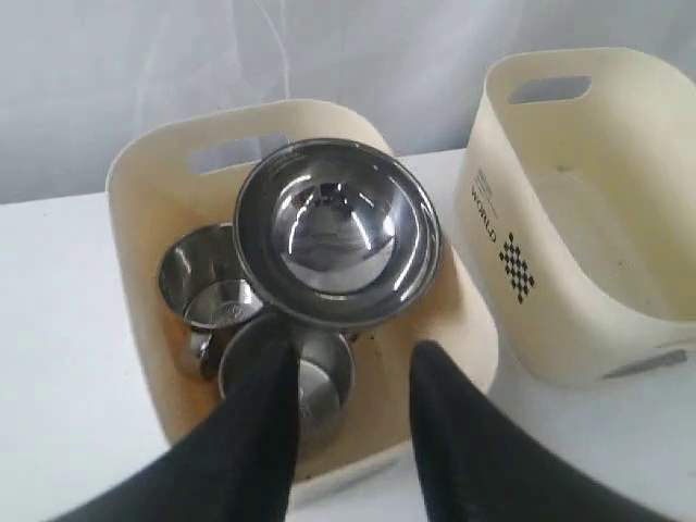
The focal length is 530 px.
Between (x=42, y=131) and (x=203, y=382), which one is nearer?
(x=203, y=382)

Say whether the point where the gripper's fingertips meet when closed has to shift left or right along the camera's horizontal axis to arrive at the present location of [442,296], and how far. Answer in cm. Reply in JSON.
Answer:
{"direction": "right", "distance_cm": 5.7}

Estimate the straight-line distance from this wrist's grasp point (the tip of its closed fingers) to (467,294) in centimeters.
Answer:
19.8

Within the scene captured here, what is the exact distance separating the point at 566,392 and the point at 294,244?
25.9 cm

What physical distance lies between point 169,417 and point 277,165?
0.14 metres

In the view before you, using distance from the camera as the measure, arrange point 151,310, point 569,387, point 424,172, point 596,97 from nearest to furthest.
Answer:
1. point 151,310
2. point 569,387
3. point 596,97
4. point 424,172

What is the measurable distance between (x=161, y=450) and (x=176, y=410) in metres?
0.12

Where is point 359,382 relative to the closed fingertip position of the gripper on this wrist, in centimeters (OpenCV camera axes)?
(0.8, 8.0, 29.3)

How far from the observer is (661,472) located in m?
0.40

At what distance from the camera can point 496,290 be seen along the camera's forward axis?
1.445ft

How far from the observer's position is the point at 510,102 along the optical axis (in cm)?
47.8

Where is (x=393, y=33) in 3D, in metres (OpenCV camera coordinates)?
(0.043, -0.190, 0.501)

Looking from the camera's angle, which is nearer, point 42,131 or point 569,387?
point 569,387

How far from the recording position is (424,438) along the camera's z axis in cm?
10.0

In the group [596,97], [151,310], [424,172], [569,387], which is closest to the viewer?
[151,310]

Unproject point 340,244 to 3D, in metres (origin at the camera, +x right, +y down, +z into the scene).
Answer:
(-0.003, 0.004, 0.325)

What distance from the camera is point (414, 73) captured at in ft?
1.78

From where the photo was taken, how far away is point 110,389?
39.8 cm

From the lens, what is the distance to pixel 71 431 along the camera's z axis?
0.38m

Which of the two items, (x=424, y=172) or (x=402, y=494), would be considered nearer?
(x=402, y=494)

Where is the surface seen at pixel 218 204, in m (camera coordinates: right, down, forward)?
(-0.102, -0.025, 0.427)

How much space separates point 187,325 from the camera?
0.35 meters

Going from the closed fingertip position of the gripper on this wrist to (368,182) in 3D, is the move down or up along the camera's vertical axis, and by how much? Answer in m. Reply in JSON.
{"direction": "up", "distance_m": 0.065}

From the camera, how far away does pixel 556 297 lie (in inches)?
13.73

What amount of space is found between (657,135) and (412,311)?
269 millimetres

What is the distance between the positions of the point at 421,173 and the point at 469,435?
474 mm

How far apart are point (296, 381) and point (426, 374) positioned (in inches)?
1.15
